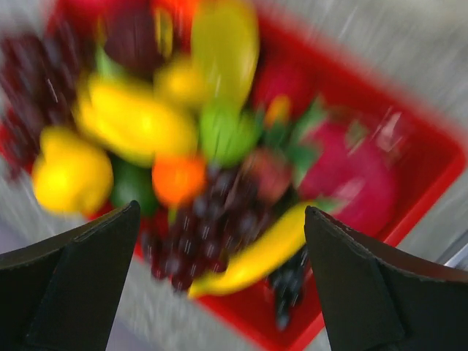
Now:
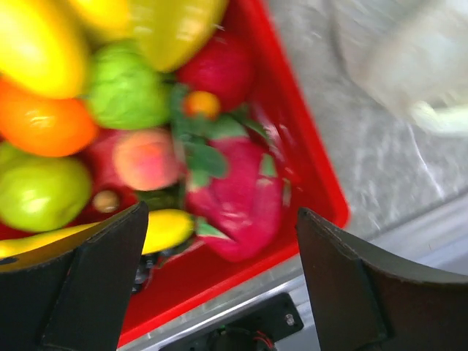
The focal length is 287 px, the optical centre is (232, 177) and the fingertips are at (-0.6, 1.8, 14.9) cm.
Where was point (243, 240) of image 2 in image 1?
[365, 198]
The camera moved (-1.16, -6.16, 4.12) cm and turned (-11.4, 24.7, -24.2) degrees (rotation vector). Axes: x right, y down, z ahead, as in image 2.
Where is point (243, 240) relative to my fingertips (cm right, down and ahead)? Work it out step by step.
Same point in image 1: (365, 198)
Lens distortion: small
With the camera's turn undone = (365, 198) rotated by (11.4, -24.7, 24.2) degrees = (229, 165)
Disparity in y = 165 - 240 = -75 px
Pixels from centre = 165 - 177 = -12 px
Depth = (focal length × move down - pixels from centre × move ahead) / disparity = (287 × (-6.16) - (-12) × 4.12) / (-75) = (-1767.92 - (-49.44)) / (-75) = -1718.48 / (-75) = 22.9 cm
Right of the camera = (x - centre x) × depth / focal length = (243 - 232) × 22.9 / 287 = 0.9 cm
Down from the camera = (y - centre y) × depth / focal length = (240 - 177) × 22.9 / 287 = 5.0 cm
Offset = (right, down, depth) - fingertips = (0.9, 5.0, 22.9) - (-0.6, 1.8, 14.9) = (1.5, 3.2, 8.0) cm
Would closing now pinch that exact spot? no
